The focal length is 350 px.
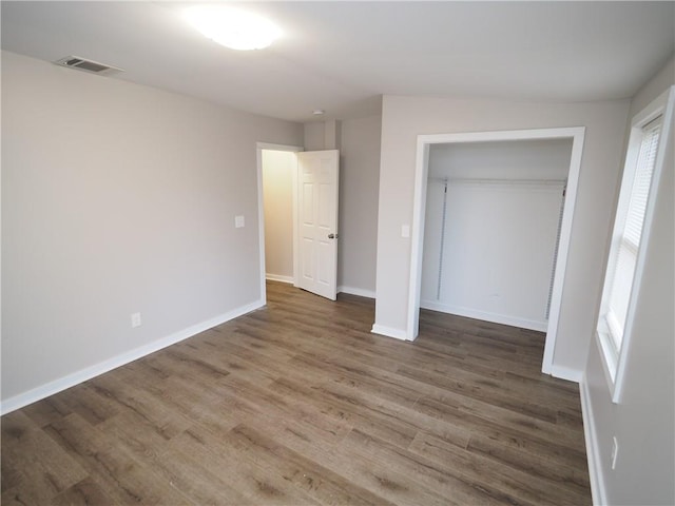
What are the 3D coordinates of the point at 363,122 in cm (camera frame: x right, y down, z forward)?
(35, -176, 473)

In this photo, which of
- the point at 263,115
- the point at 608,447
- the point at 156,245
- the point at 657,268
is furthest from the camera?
the point at 263,115

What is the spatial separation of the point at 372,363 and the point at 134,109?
308 centimetres

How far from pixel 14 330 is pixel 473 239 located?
4.41 meters

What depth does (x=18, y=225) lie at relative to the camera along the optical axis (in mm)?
2430

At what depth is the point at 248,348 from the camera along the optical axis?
11.6 feet

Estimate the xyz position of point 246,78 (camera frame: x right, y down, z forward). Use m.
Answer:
(-0.71, -1.36, 2.72)

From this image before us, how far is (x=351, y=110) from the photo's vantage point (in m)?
4.07

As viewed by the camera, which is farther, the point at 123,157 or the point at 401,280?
the point at 401,280

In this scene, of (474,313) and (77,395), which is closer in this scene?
(77,395)

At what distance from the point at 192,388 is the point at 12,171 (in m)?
2.00

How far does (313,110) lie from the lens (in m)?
4.01

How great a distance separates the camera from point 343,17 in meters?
1.55

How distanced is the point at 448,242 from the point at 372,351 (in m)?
1.81

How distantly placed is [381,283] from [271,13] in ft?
9.02

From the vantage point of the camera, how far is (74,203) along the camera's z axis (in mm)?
2701

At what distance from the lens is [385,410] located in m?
2.60

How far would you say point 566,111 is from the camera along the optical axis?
276cm

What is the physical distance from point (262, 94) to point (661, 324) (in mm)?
3206

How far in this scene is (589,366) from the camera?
9.21ft

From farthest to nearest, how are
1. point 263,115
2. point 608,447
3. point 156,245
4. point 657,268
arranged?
1. point 263,115
2. point 156,245
3. point 608,447
4. point 657,268

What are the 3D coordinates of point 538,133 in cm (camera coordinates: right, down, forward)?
(164, -98, 287)

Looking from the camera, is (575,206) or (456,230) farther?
(456,230)
